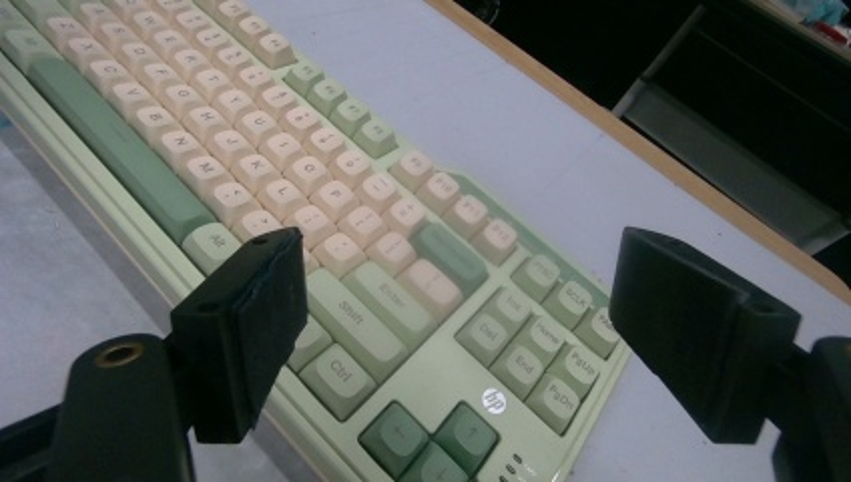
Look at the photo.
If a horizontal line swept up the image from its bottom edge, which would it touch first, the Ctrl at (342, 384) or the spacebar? the Ctrl
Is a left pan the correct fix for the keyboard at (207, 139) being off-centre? yes
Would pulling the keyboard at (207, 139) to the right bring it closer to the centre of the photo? yes
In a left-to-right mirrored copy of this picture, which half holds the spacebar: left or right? right
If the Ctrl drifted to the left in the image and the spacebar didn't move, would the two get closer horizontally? yes
